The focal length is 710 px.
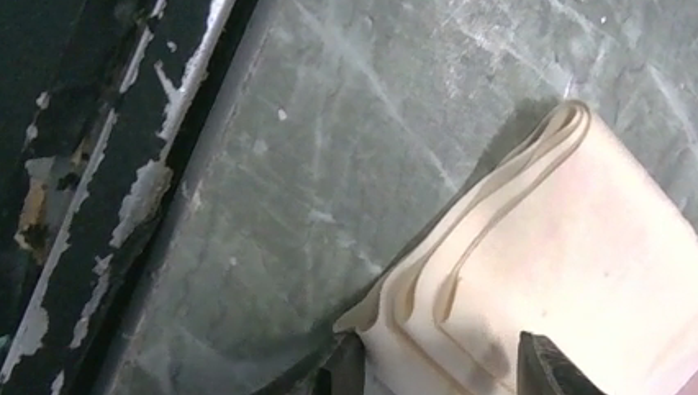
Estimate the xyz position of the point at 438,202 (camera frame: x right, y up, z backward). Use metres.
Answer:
(0.019, -0.001, -0.151)

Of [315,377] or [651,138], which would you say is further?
[651,138]

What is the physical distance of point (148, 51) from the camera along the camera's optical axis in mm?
127

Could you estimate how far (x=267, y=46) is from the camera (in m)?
0.134

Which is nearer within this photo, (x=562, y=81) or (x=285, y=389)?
(x=285, y=389)

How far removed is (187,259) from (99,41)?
4.0cm

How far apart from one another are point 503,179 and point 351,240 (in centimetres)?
3.5

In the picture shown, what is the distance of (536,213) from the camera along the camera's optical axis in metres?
0.150

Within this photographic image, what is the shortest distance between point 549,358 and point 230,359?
0.063 metres

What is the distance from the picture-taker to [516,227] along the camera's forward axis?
0.494ft

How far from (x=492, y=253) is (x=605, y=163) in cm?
3.1

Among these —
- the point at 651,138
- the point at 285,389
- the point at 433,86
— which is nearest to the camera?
the point at 285,389

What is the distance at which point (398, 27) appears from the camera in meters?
0.140

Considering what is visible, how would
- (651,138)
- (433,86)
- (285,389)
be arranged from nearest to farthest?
(285,389) → (433,86) → (651,138)

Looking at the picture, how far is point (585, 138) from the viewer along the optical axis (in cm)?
14.6

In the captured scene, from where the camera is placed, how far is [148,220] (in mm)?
134

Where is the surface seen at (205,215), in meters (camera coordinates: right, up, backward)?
(-0.026, -0.004, -0.137)

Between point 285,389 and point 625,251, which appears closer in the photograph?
point 285,389

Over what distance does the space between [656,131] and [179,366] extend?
120 millimetres

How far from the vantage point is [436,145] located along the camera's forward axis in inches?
5.83

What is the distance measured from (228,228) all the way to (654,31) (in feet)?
0.342

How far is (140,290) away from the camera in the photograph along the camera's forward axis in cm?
13.7

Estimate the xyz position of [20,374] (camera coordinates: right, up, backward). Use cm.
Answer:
(-5.7, -3.2, -13.3)
